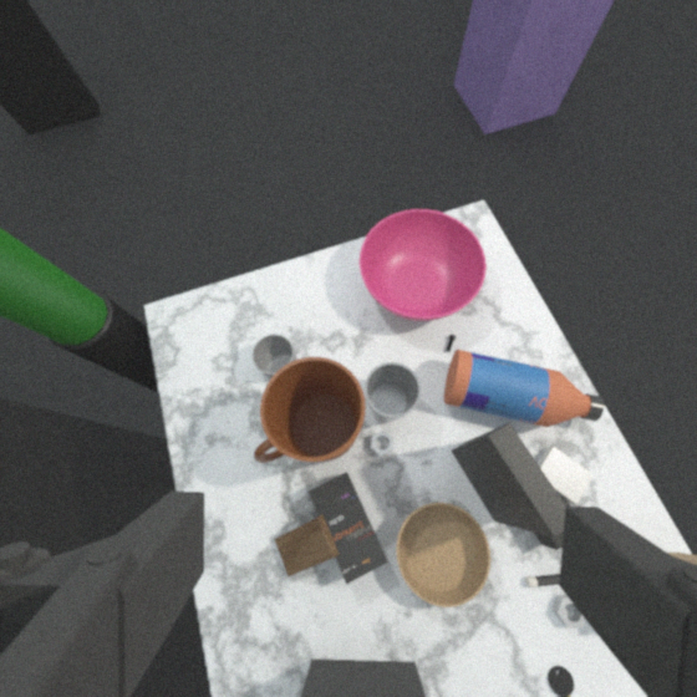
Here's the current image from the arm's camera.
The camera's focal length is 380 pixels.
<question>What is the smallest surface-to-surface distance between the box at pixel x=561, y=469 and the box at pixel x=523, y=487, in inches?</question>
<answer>1.7in.</answer>
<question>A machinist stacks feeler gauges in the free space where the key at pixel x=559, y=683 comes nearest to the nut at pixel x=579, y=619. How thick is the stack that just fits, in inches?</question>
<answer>1.4in.</answer>
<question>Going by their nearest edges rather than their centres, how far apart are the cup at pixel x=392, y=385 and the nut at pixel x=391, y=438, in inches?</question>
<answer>0.5in.</answer>
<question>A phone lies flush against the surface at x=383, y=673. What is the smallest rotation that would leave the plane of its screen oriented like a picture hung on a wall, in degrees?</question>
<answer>0°.</answer>
